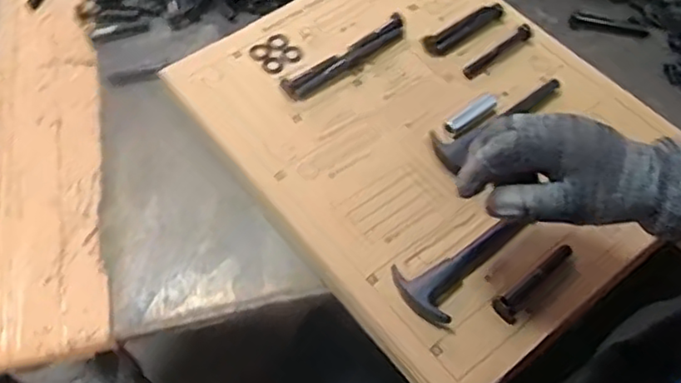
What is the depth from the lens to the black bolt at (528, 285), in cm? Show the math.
Opposite edges: (499, 316), (569, 246)
Real size across the line of sight ≈ 7.1 cm
Size in the image = √((569 - 499)² + (316 - 246)²) = 99 px
Focal length ≈ 650 px
Distance from the camera = focal length × real size / size in the image = 650 × 7.1 / 99 = 46.6 cm
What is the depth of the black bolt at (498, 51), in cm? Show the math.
Opposite edges: (465, 76), (530, 27)
Real size across the line of sight ≈ 7.3 cm
Size in the image = √((530 - 465)² + (76 - 27)²) = 81 px
Distance from the camera = focal length × real size / size in the image = 650 × 7.3 / 81 = 58.6 cm
